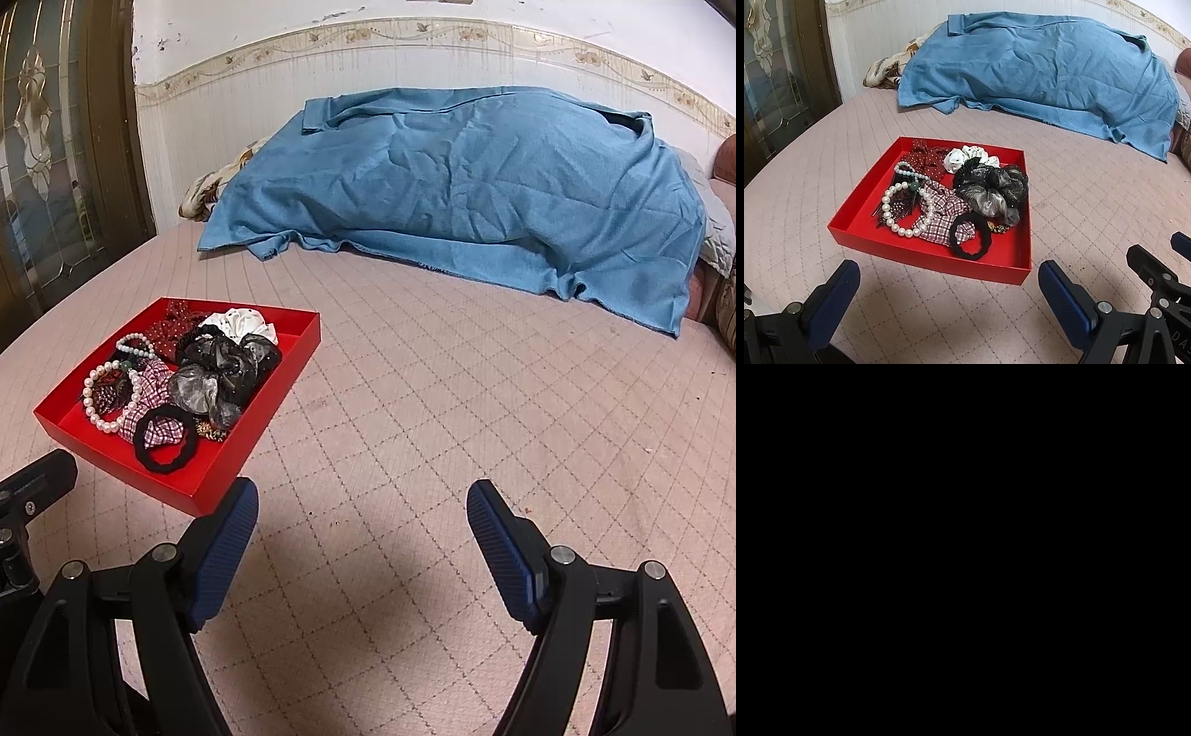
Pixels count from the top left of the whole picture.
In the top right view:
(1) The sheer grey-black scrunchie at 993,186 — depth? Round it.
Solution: Roughly 26 cm
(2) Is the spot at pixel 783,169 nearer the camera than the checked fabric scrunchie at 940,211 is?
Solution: No
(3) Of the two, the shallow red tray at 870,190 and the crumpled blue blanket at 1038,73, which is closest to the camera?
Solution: The shallow red tray
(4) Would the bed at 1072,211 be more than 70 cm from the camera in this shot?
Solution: No
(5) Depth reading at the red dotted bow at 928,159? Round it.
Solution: Roughly 33 cm
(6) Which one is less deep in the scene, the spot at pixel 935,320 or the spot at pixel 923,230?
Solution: The spot at pixel 935,320
